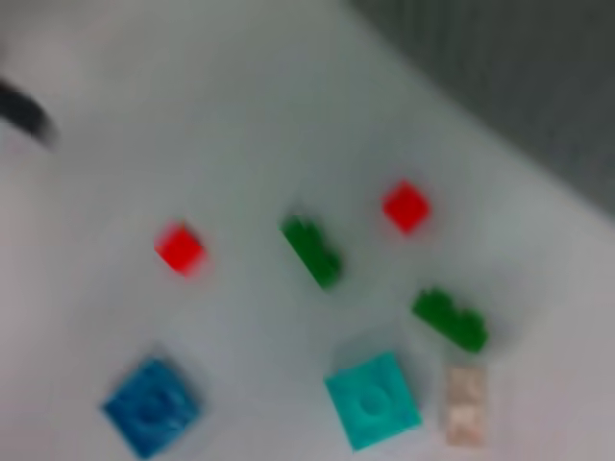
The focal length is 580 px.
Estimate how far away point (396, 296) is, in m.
0.26
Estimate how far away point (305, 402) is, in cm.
25.8
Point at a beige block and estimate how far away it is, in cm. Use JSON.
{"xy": [466, 404], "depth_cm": 24.0}
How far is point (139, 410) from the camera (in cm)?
25.6
